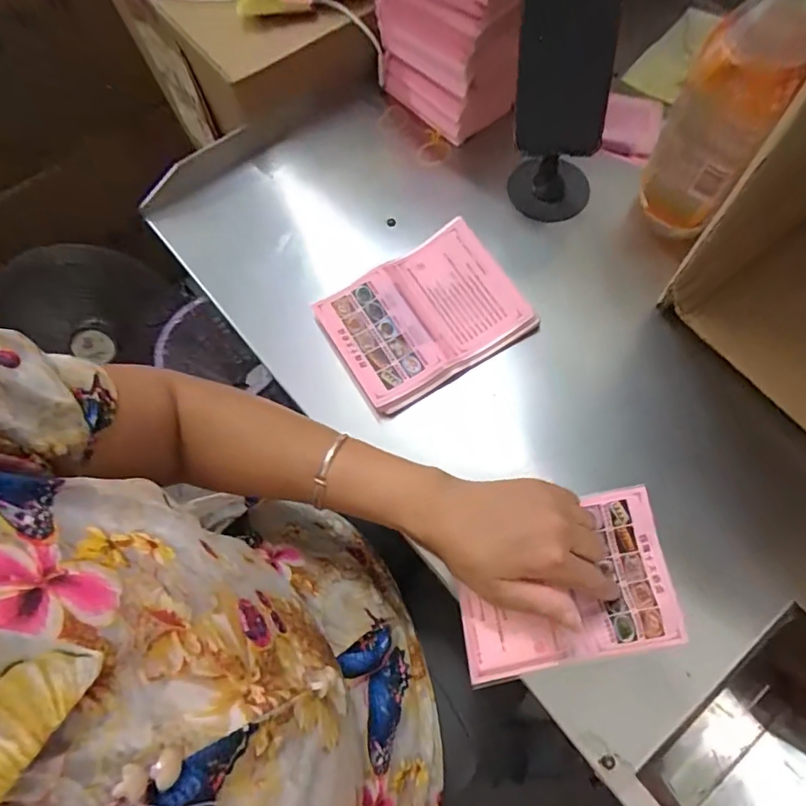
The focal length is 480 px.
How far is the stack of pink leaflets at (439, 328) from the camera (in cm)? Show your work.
Edges: (344, 365), (503, 269)
Physical size ≈ 16.8 cm
Size in the image = √((503 - 344)² + (365 - 269)²) = 186 px
Distance from the camera = focal length × physical size / size in the image = 480 × 16.8 / 186 = 43.4 cm
